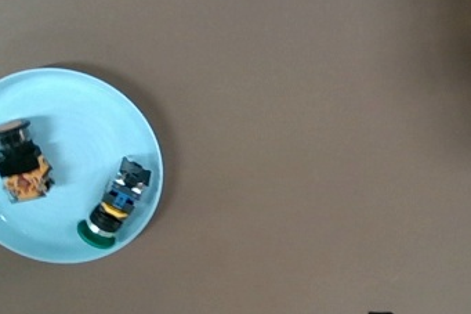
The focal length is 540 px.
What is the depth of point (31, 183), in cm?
47.0
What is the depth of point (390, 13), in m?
0.472
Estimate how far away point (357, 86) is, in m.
0.488
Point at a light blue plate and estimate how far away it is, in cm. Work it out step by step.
Pixel: (86, 125)
Edge pixels: (57, 69), (57, 262)
Span in the image = 262 − 69 = 193 px
Physical span ≈ 18.1 cm
Distance from the camera = focal length × physical span / span in the image = 540 × 18.1 / 193 = 50.6 cm
